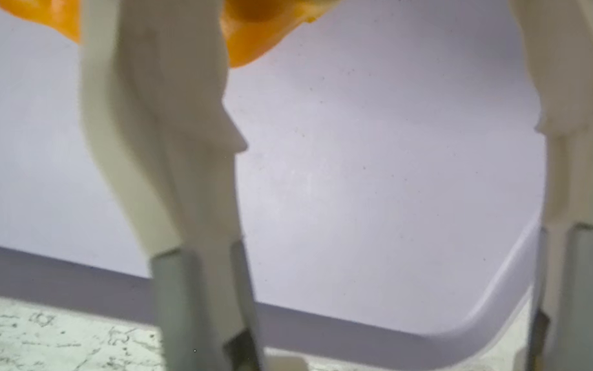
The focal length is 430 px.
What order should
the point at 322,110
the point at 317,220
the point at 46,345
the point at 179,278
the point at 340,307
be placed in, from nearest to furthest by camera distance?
the point at 179,278
the point at 322,110
the point at 317,220
the point at 340,307
the point at 46,345

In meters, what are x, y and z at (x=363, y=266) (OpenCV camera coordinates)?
(0.026, 0.029, 0.168)

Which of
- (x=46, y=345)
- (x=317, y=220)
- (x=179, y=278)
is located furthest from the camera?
(x=46, y=345)

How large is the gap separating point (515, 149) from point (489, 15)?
0.045m

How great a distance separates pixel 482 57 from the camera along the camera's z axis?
11.8cm

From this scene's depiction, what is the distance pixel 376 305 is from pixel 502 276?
0.171 ft

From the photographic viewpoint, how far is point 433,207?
150 millimetres

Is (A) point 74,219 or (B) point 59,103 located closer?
(B) point 59,103

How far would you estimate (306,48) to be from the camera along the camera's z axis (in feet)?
0.409

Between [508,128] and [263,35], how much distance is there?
3.22 inches

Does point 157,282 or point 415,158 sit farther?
point 415,158

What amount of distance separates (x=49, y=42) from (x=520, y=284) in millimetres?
170

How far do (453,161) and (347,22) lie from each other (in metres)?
0.056

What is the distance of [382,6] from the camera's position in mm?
115

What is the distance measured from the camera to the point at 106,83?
0.212 feet

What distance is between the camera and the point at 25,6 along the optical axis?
10.6 cm

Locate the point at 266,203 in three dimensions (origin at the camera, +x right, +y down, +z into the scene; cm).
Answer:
(-0.9, 0.5, 15.6)

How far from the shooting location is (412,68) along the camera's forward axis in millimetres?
123

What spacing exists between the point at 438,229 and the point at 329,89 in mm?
65

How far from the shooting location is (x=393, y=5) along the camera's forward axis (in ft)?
0.376

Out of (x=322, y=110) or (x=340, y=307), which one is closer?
(x=322, y=110)

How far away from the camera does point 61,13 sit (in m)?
0.106

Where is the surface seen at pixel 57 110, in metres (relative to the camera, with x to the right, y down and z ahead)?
(-0.066, -0.021, 0.146)
